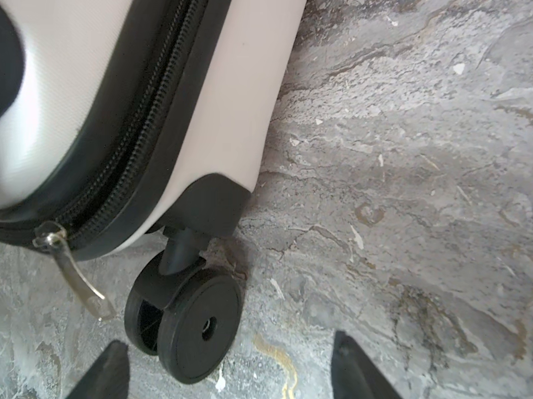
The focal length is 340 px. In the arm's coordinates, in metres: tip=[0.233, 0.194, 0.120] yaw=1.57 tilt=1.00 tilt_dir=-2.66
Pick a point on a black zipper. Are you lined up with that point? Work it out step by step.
Black zipper: at (87, 214)
Where the gripper would land, going straight down: (339, 332)
Gap right in the picture ≈ -0.050 m
Gap up in the picture ≈ 0.042 m
Picture right, in the arm's axes = (cos(yaw), sin(yaw)) = (cos(1.57), sin(1.57)) = (0.001, 1.000)
Picture up, in the arm's axes = (-sin(yaw), cos(yaw)) = (-1.000, 0.001)
Move = gap right × picture right + gap up × picture up = -0.050 × (0.001, 1.000) + 0.042 × (-1.000, 0.001) = (-0.042, -0.050) m
Target = tip + move = (0.233, 0.194) + (-0.042, -0.050) = (0.191, 0.144) m
Distance to move = √((-0.042)² + (-0.050)²) = 0.065 m
Lined up (within 0.02 m)? 0.065 ≥ 0.02, so no
